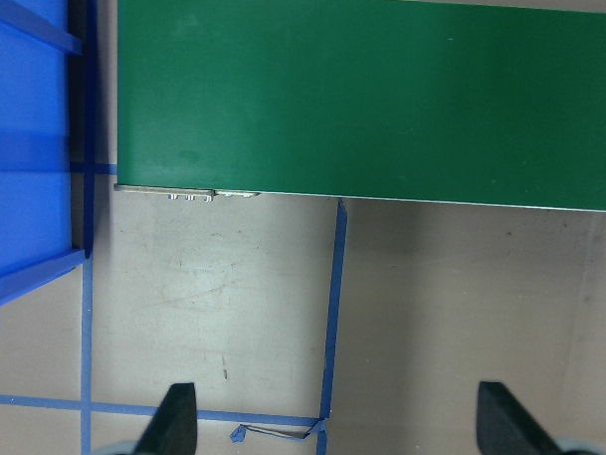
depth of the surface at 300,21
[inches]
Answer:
The depth is 13.6 inches.
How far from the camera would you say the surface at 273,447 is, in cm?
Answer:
About 46.8 centimeters.
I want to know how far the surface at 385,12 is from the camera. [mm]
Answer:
Roughly 345 millimeters.
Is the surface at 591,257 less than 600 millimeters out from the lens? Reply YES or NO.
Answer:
YES
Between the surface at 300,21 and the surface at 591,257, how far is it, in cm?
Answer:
Roughly 34.7 centimeters.
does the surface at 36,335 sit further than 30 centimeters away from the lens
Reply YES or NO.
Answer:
YES
